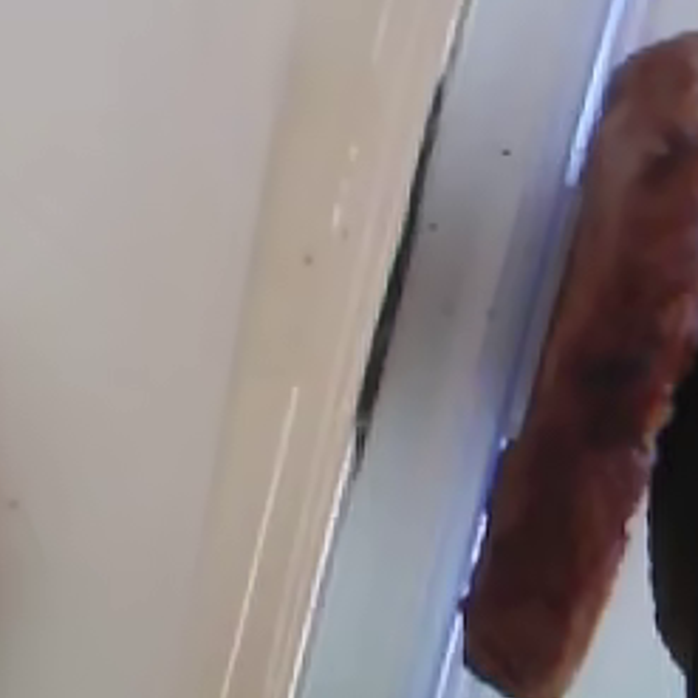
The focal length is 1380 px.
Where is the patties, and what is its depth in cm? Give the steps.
Position in the image: (600, 360)
Opposite edges: (542, 348), (675, 385)
Apparent size = sqrt((675 - 542)^2 + (385 - 348)^2) = 138 px
Actual size ≈ 1.5 cm
Distance from the camera = focal length * actual size / apparent size = 1380 * 1.5 / 138 = 15.0 cm
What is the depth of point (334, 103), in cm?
22.7
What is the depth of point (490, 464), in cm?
23.9
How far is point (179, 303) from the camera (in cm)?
23.5
